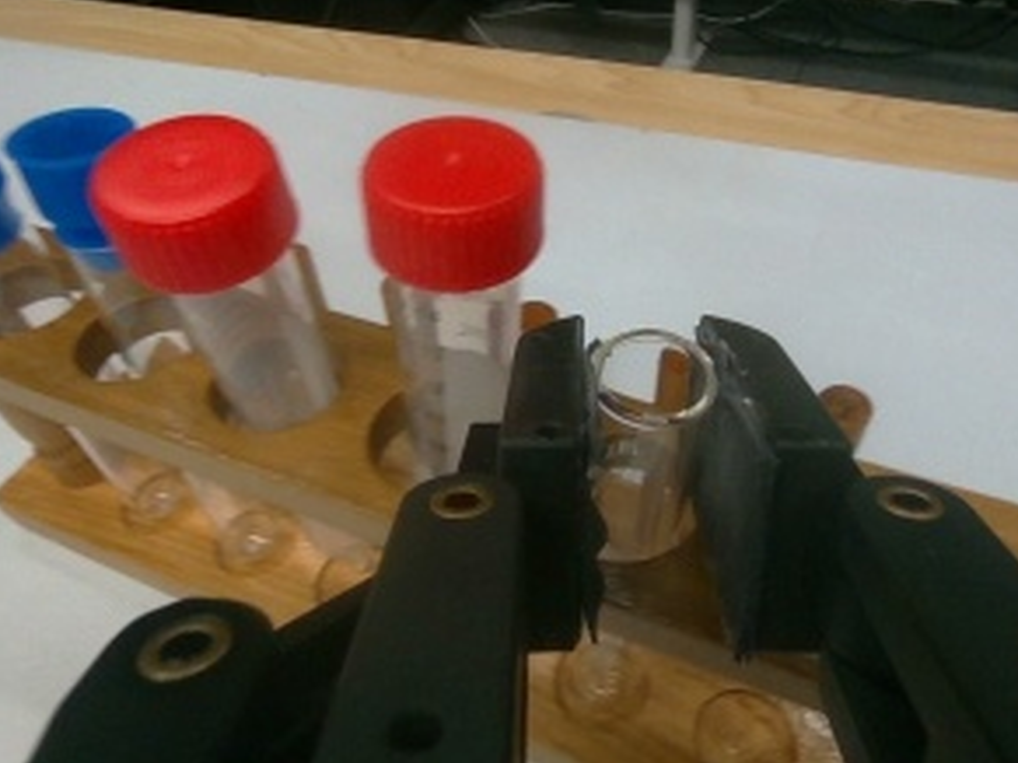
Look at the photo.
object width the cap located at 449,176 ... 0.7 in
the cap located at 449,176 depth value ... 3.3 in
